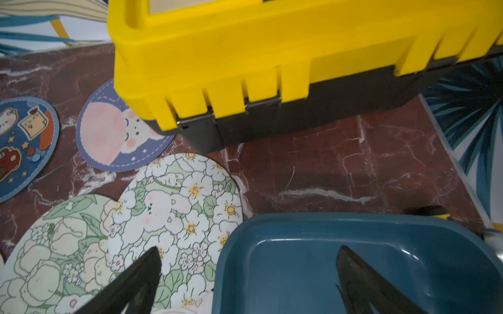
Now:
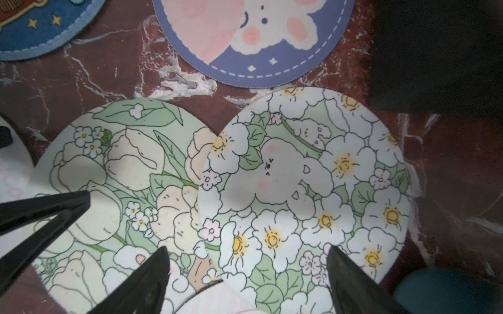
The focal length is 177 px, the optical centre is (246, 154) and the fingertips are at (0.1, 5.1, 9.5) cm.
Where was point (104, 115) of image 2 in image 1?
[50, 215]
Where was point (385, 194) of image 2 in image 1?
[223, 198]
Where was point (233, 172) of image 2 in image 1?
[128, 220]
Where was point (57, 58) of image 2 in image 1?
[24, 193]
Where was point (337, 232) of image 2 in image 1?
[199, 233]
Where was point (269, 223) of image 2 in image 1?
[155, 243]
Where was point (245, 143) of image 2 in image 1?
[134, 200]
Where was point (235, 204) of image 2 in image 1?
[131, 239]
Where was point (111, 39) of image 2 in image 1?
[55, 172]
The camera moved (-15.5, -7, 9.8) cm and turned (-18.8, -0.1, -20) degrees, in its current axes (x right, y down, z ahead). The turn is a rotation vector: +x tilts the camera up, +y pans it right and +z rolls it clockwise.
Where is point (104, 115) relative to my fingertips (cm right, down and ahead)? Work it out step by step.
In image 1: (50, 215)
Lens distortion: small
Corrected for the turn = (50, 215) rotated by (18.8, 0.1, 20) degrees = (51, 86)
Disparity in x = 51 - 104 = -53 px
Pixels from centre = 51 - 246 = -195 px
Depth = (focal length × move right - pixels from centre × move ahead) / disparity = (177 × (-15.5) - (-195) × 9.8) / (-53) = (-2743.5 - (-1911)) / (-53) = -832.5 / (-53) = 15.7 cm
Right of the camera ≈ -12.6 cm
Down from the camera ≈ -3.2 cm
Offset = (right, down, depth) - fingertips = (-12.6, -3.2, 15.7) - (0.1, 5.1, 9.5) = (-12.7, -8.3, 6.2) cm
Between the fingers? no
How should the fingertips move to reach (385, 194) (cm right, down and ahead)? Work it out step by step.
In image 1: (223, 198)
Lens distortion: small
Corrected for the turn = (223, 198) rotated by (18.8, 0.1, 20) degrees = (220, 130)
Disparity in x = 220 - 385 = -165 px
Pixels from centre = 220 - 246 = -26 px
Depth = (focal length × move right - pixels from centre × move ahead) / disparity = (177 × (-15.5) - (-26) × 9.8) / (-165) = (-2743.5 - (-254.8)) / (-165) = -2488.7 / (-165) = 15.1 cm
Right of the camera ≈ 11.9 cm
Down from the camera ≈ 3.1 cm
Offset = (right, down, depth) - fingertips = (11.9, 3.1, 15.1) - (0.1, 5.1, 9.5) = (11.8, -2.0, 5.6) cm
Between the fingers? no
